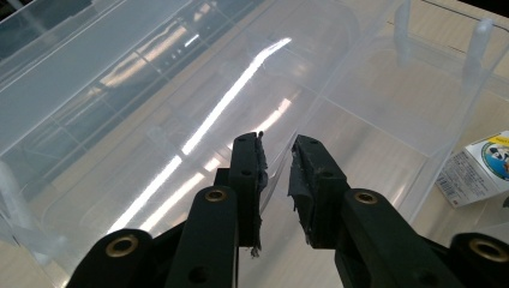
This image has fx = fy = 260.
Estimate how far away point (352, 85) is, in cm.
35.0
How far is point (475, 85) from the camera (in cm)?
33.3
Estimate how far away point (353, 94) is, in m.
0.344
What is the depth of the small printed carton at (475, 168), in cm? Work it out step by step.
True span: about 4.9 cm
Opposite edges: (468, 145), (486, 199)
Span in pixels = sqrt((486 - 468)^2 + (199 - 145)^2) = 57 px
Depth = focal length * true span / span in pixels = 260 * 4.9 / 57 = 22.4 cm
